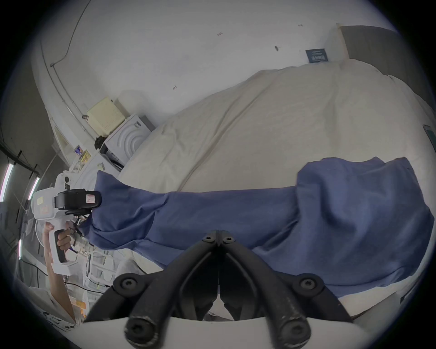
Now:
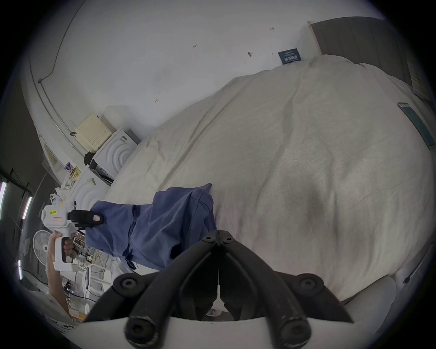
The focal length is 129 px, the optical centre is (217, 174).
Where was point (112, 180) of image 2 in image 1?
[122, 166]
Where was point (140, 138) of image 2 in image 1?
[154, 125]
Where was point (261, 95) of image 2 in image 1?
[295, 92]
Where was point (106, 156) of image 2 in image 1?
[118, 141]
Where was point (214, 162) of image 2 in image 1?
[249, 159]
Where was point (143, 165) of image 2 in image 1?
[159, 154]
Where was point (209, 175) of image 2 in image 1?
[245, 173]
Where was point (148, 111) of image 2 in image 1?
[165, 98]
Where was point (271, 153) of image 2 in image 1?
[317, 157]
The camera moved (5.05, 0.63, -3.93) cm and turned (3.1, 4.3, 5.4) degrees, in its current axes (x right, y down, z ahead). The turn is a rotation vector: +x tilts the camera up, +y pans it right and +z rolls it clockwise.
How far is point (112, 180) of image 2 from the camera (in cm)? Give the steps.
Same point in image 1: (122, 166)
Lens distortion: too large to triangulate
Depth ~ 110.0 cm
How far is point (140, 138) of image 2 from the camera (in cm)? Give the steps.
Same point in image 1: (154, 125)
Lens distortion: too large to triangulate
Depth ~ 152.4 cm
